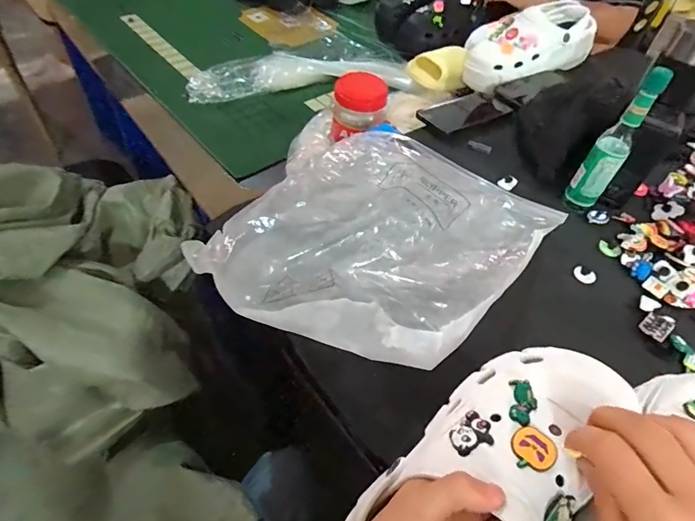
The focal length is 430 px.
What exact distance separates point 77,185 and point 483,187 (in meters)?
0.66

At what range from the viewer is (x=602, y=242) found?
1.788 feet

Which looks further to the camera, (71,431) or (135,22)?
(135,22)

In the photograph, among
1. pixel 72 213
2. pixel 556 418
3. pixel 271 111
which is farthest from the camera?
pixel 271 111

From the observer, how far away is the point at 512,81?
804mm

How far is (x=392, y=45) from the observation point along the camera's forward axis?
106.0 cm

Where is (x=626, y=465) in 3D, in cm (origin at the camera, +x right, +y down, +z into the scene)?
(14.4, 10.6, 22.1)

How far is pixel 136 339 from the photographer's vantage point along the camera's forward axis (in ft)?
2.35

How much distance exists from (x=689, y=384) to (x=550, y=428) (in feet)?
0.51

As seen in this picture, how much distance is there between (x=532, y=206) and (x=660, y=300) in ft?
0.57

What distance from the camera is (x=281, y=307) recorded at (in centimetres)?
42.1

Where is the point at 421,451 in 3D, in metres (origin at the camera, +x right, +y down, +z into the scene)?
(0.054, 0.141, 0.318)

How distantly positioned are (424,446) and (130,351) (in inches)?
22.62

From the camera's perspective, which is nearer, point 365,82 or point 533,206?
point 533,206

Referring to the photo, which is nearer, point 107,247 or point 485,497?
point 485,497

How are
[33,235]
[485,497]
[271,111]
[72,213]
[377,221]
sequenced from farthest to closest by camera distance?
[271,111] > [72,213] > [33,235] > [377,221] > [485,497]

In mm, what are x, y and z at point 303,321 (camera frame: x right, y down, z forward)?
(-43, 60, 420)

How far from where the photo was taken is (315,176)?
1.712 ft

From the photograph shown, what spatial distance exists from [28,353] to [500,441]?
25.99 inches

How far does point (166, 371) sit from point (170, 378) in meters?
0.01

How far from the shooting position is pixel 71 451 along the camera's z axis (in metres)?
0.67

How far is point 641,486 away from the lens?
21.4 cm

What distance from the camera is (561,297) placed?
0.51 metres
